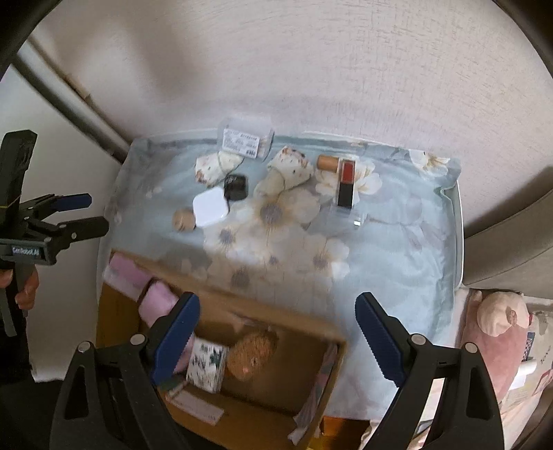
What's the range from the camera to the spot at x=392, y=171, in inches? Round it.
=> That's 11 inches.
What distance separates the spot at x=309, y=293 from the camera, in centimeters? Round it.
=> 26 centimeters.
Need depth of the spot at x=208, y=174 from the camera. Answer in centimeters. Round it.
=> It's roughly 30 centimeters from the lens.
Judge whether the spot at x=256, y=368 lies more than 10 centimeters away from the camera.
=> Yes
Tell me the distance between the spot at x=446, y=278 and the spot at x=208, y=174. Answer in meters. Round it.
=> About 0.38 meters apart.
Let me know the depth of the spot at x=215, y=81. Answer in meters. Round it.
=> 0.23 meters, roughly.
